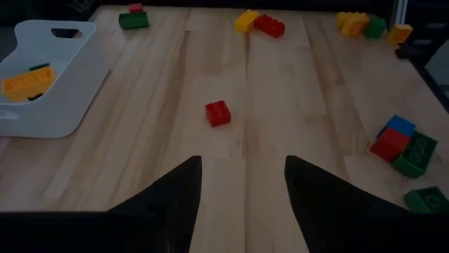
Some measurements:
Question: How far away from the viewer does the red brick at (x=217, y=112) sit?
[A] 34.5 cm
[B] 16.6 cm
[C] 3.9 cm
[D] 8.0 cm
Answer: [A]

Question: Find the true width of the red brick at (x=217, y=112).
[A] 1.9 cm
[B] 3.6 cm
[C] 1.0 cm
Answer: [B]

